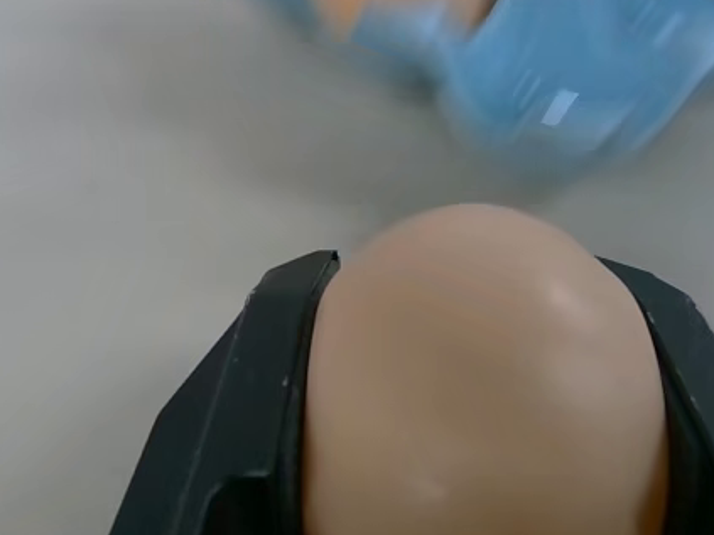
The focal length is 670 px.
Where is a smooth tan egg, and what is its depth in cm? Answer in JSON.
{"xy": [485, 434], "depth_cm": 6.0}
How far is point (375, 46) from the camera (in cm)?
14.9
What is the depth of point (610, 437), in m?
0.06
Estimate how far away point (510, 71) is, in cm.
15.2
